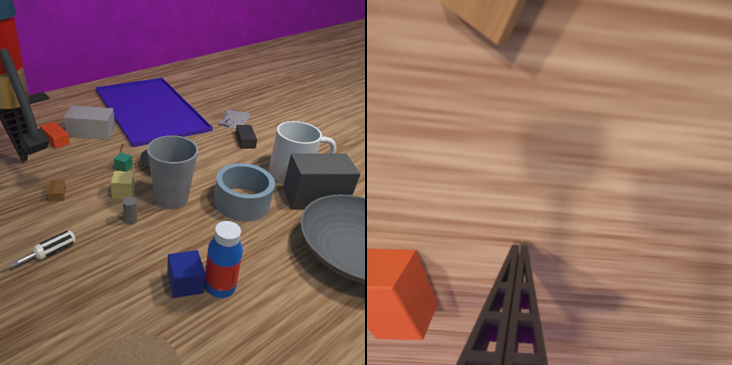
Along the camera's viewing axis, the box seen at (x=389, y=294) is 10.7 centimetres out.
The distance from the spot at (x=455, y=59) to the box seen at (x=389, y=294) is 12.1 centimetres.
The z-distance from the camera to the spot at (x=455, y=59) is 7.4 centimetres.
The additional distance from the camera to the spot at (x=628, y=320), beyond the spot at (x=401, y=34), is 11.0 centimetres.
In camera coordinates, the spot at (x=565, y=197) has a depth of 10.9 centimetres.
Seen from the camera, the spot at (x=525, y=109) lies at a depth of 8.5 centimetres.
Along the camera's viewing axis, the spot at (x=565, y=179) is 10.3 centimetres out.
